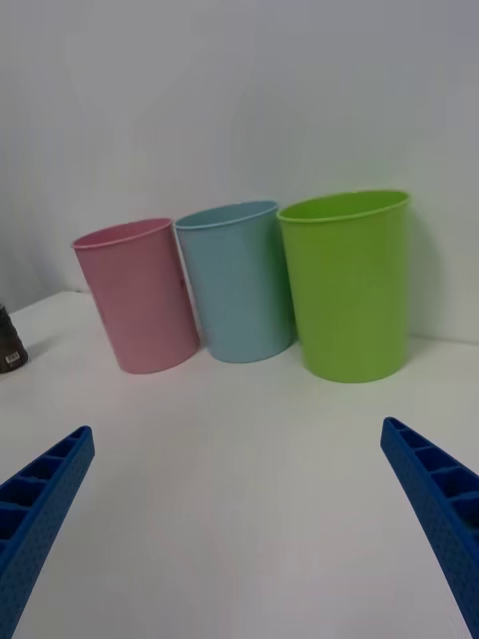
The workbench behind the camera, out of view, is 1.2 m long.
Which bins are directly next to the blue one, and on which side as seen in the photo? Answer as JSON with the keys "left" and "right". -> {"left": "pink bin", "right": "green bin"}
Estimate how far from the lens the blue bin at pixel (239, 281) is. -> 21.3 in
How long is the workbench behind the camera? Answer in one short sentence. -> The workbench is 1.2 m long.
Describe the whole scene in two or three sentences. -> Three open, tapered bins in pink, blue and green stand in a row on a white surface in front of a white wall. A small dark object is partly visible at the left edge. The blue fingers of the gripper show at the lower left and lower right.
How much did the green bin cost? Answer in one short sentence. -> I can't tell the green bin's price from the photo.
